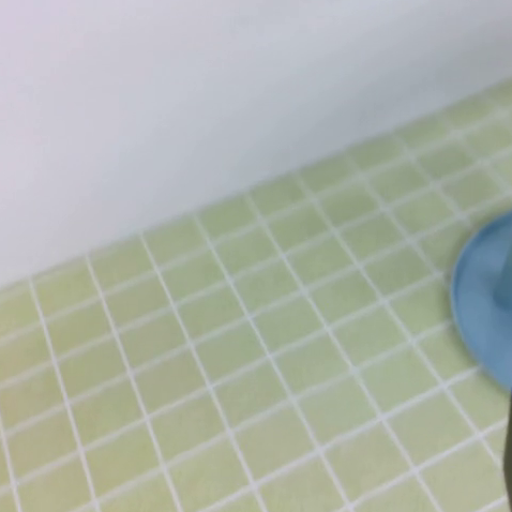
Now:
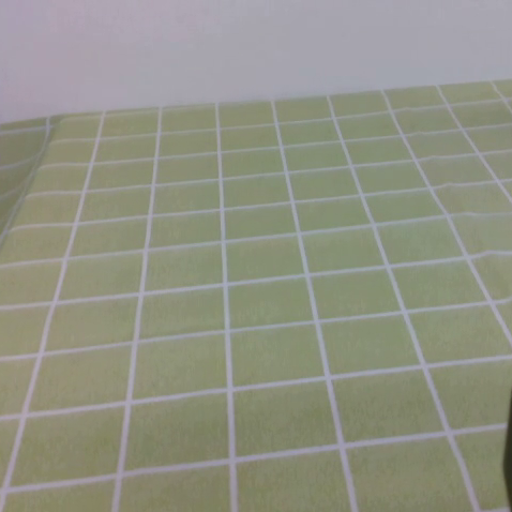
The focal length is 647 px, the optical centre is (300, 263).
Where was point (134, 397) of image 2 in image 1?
out of view
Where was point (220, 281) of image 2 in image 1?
out of view
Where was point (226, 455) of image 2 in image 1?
out of view
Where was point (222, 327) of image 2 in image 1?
out of view
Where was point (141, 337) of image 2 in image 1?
out of view
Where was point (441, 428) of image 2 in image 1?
out of view
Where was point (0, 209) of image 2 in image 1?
out of view
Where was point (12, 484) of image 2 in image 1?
out of view
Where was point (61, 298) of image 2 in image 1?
out of view
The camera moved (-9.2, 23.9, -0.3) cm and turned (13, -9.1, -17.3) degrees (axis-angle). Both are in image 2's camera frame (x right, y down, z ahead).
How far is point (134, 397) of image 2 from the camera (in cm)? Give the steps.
Match in image 1: out of view, so can't triangulate
Depth by eye ≈ 28.8 cm
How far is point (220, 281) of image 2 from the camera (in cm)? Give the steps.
Match in image 1: out of view, so can't triangulate
Depth by eye ≈ 35.0 cm
